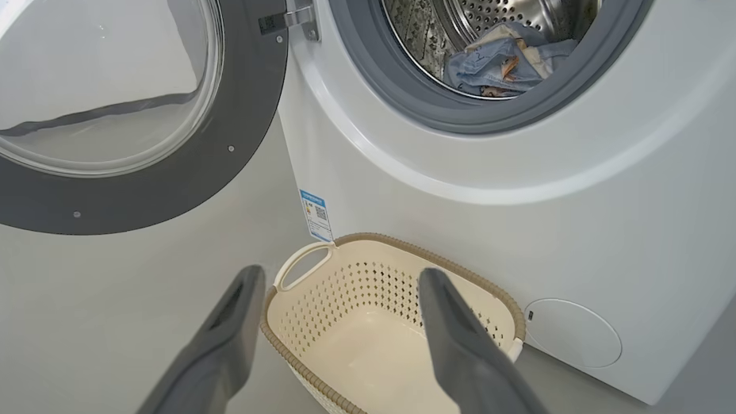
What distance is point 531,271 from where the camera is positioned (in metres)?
0.44

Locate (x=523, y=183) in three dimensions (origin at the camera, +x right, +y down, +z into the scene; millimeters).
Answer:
(156, -24, 411)

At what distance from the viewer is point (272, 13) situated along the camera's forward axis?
1.443 feet

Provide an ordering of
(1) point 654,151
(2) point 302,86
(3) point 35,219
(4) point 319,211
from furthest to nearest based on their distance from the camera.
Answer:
(4) point 319,211 → (2) point 302,86 → (3) point 35,219 → (1) point 654,151

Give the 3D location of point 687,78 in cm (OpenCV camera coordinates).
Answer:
(22.2, -9.0, 28.7)

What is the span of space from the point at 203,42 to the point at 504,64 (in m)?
0.34

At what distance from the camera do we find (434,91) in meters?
0.48

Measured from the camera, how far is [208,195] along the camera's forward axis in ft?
1.60

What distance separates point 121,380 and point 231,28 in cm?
51.5

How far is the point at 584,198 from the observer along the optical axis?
36.3 centimetres

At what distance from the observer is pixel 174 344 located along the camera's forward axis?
58.2 centimetres

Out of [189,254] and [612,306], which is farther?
[189,254]

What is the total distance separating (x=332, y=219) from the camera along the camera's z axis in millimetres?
657

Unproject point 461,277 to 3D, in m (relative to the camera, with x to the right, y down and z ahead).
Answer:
(0.112, 0.084, 0.481)

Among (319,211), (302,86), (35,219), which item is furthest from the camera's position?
(319,211)

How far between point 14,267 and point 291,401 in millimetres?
753

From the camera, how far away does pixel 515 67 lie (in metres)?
0.47

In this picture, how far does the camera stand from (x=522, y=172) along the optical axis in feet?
1.34

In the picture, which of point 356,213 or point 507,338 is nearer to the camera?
point 507,338

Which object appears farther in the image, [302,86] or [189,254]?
[189,254]

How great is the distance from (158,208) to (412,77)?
35.4 cm

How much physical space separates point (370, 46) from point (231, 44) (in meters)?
0.16

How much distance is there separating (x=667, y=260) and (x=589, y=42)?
191 mm
